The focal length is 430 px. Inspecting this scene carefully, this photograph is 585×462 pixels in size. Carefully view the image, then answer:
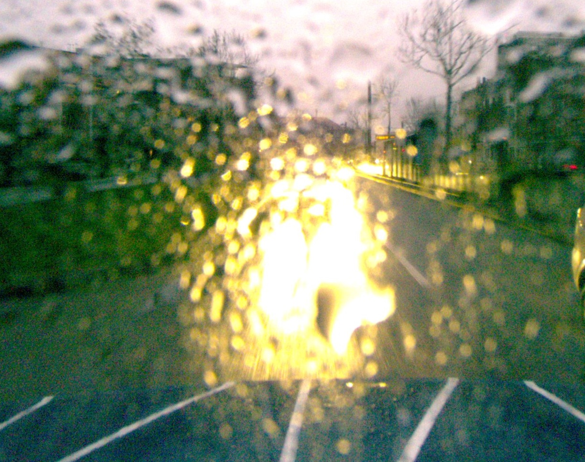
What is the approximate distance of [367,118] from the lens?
41806 millimetres

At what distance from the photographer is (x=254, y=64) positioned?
2849 cm

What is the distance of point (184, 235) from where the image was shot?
8.99 metres

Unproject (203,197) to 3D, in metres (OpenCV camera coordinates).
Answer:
(-3.21, -1.30, 15.96)

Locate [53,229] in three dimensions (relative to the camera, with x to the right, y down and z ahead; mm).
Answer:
(-4837, -73, 9152)

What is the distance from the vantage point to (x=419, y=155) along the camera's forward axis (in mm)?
21093

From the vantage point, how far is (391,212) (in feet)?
41.2

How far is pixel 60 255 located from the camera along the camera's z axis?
270 inches

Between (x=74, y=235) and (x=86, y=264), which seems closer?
(x=86, y=264)

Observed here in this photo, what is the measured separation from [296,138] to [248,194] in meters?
7.04

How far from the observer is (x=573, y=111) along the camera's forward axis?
191 feet

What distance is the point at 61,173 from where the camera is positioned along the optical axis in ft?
72.5

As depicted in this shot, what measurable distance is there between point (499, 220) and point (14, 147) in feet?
91.8

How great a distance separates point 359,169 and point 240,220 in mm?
33748

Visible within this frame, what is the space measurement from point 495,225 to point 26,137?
29853mm

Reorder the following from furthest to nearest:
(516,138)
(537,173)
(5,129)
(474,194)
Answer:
1. (516,138)
2. (537,173)
3. (5,129)
4. (474,194)

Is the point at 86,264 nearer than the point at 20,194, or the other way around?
the point at 86,264

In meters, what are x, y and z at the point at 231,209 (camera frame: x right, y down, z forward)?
(-1.74, -0.68, 12.87)

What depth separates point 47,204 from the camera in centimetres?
1270

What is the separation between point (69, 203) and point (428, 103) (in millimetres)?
49165

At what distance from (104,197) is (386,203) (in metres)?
9.43

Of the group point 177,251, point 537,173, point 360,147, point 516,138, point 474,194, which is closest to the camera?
point 177,251

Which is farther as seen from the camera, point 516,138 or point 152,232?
point 516,138
